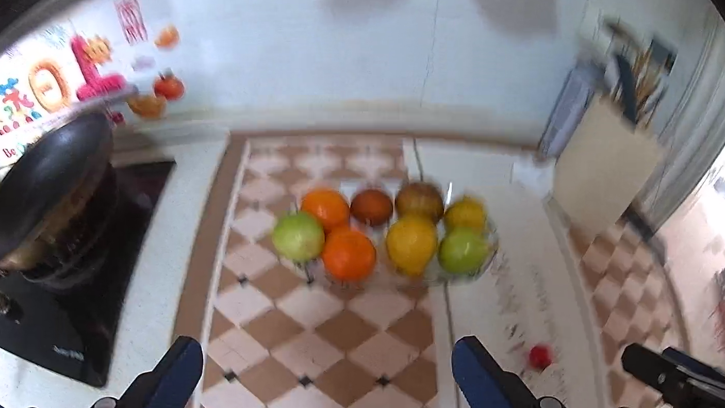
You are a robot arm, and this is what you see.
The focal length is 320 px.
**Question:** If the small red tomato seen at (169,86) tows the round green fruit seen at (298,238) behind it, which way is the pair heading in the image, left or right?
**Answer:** left

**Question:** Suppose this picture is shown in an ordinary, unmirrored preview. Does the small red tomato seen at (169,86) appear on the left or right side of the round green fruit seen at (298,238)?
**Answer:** left

